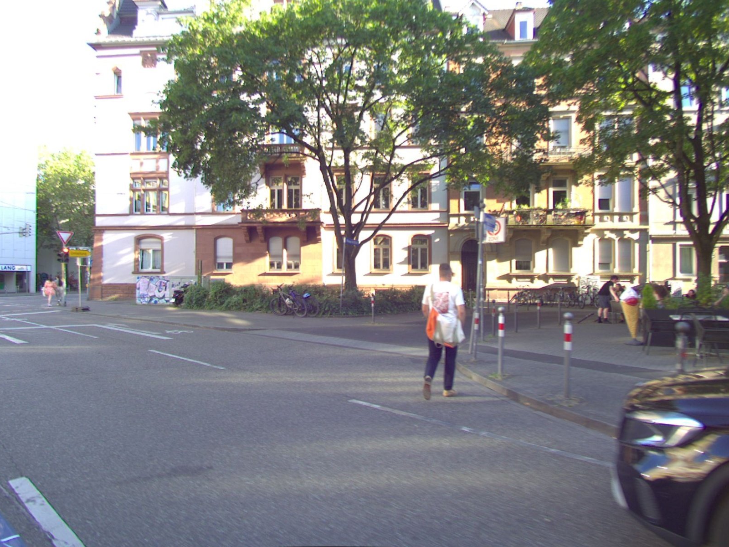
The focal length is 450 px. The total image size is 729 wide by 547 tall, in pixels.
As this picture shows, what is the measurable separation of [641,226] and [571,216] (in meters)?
4.45

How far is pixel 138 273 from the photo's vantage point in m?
29.6

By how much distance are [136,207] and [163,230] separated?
637 cm

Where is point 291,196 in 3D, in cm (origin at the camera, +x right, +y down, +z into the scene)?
(-565, -578, 3481)

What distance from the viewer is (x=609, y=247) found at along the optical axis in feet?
94.8

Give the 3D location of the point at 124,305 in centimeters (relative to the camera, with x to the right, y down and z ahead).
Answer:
(-1459, 187, 2673)

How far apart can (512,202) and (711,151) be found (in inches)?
417

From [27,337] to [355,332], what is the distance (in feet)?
29.1

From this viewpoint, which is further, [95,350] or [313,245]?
[313,245]

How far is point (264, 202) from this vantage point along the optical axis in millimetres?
25008

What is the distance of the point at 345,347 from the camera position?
11.4m

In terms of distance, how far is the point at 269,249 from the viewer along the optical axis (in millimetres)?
29282

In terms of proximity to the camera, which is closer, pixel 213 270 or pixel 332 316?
pixel 332 316

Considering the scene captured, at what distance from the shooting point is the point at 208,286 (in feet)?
71.7

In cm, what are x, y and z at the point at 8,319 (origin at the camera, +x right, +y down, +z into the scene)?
(-1409, 178, 1708)

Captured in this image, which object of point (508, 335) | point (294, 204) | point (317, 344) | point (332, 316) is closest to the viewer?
point (508, 335)

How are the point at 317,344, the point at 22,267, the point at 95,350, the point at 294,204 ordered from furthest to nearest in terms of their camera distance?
1. the point at 22,267
2. the point at 294,204
3. the point at 317,344
4. the point at 95,350

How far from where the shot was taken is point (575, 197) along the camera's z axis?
28.8m

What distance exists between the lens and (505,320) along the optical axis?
7.16 meters

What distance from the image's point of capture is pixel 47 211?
64.6 m

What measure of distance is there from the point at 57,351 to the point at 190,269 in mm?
20782

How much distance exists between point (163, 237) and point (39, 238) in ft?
129

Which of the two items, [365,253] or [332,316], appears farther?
[365,253]
